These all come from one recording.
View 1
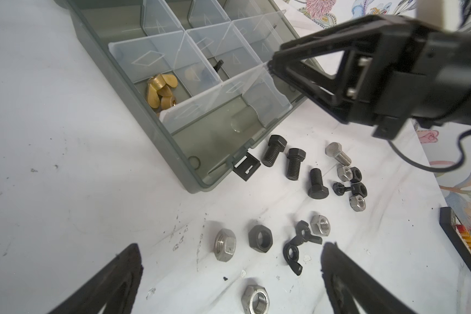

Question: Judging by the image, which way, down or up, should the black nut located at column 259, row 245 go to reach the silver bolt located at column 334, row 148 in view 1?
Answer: up

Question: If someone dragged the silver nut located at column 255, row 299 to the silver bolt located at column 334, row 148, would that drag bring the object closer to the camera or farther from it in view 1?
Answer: farther

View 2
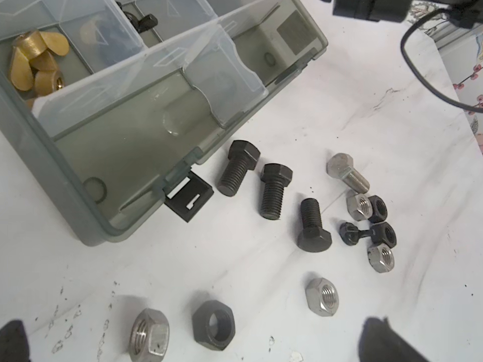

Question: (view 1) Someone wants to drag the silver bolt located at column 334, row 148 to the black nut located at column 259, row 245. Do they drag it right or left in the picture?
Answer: left

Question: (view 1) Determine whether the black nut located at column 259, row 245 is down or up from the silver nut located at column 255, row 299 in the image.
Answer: up

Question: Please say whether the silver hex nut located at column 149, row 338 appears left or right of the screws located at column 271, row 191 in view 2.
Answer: left

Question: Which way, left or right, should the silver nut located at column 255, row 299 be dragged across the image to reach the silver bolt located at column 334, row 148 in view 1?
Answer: right

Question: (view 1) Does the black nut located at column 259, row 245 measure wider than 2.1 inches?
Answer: no

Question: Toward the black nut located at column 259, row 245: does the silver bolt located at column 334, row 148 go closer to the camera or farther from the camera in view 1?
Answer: closer

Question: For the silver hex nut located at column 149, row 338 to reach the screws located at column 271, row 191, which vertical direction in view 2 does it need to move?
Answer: up

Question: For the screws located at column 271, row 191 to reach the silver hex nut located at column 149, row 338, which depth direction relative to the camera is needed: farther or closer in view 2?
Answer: closer

